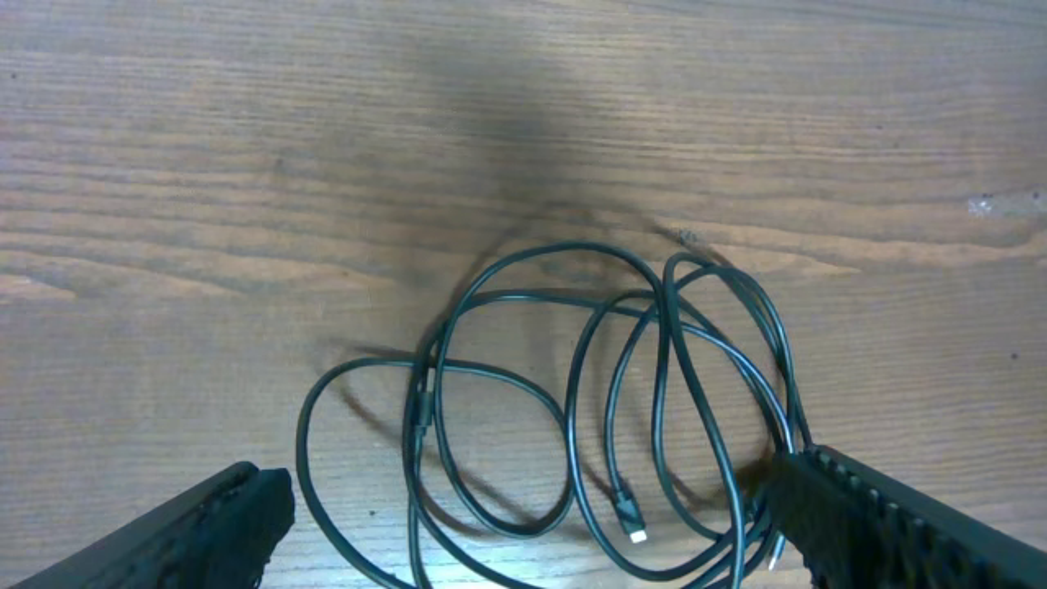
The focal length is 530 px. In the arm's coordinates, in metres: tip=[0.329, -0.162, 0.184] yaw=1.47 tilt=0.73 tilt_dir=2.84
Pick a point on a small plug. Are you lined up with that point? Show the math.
Small plug: pixel (627, 508)
Where the gripper would land, going straight down: (458, 451)
Offset right in the image: about 0.089 m
Offset up in the image: about -0.028 m
Image right, in the arm's axes = (cos(yaw), sin(yaw)) = (cos(1.47), sin(1.47)) = (0.101, 0.995)
Image up, in the arm's axes = (-sin(yaw), cos(yaw)) = (-0.995, 0.101)
Move = offset right * image right + offset up * image up = 0.089 * (0.101, 0.995) + (-0.028) * (-0.995, 0.101) = (0.037, 0.086) m
New position = tip + move = (0.329, -0.162) + (0.037, 0.086) = (0.366, -0.076) m
Distance to move = sqrt(0.037^2 + 0.086^2) = 0.094 m
Lined up (within 0.02 m)? 0.094 >= 0.02, so no
